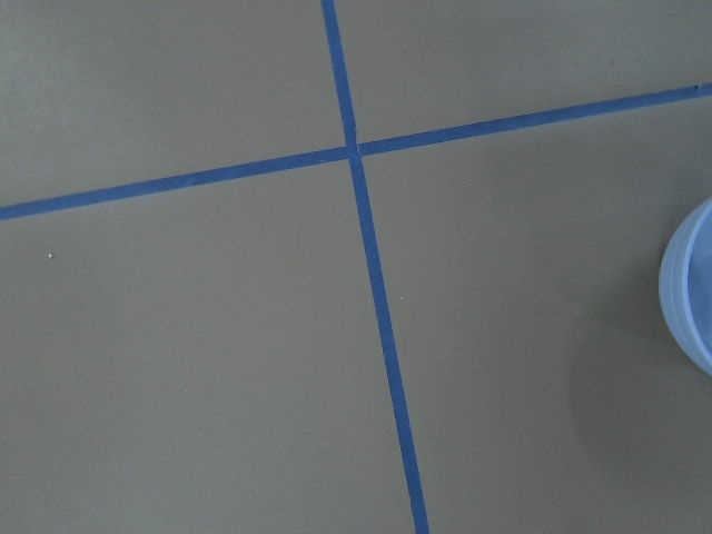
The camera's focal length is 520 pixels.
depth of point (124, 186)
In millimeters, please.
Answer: 384 mm
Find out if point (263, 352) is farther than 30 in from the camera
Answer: no
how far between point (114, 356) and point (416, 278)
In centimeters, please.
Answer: 22.9 cm
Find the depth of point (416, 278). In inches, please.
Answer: 15.0 in
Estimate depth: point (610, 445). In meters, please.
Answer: 0.376 m
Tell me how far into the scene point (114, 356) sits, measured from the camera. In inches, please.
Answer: 14.9 in
